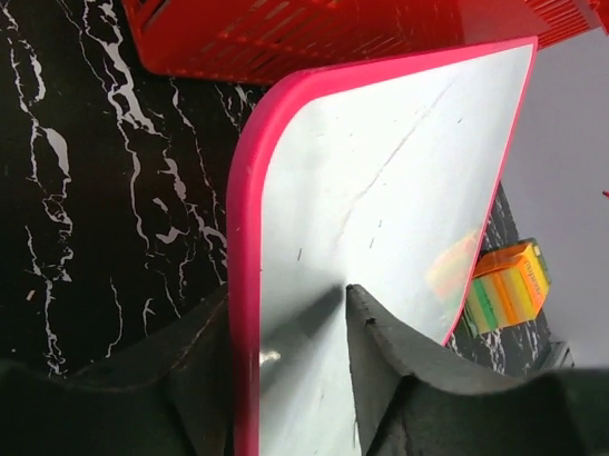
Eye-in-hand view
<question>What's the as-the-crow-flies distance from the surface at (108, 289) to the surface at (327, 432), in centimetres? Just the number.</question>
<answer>13.6</answer>
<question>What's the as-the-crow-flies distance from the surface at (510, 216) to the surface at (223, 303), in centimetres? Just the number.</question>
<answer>77.7</answer>
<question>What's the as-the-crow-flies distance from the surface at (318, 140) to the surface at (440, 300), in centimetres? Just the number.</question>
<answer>23.6</answer>
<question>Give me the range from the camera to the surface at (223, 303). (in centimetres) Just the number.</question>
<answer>12.3</answer>
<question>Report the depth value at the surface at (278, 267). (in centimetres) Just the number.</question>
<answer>10.7</answer>
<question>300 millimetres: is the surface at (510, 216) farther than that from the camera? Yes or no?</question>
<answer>Yes.</answer>
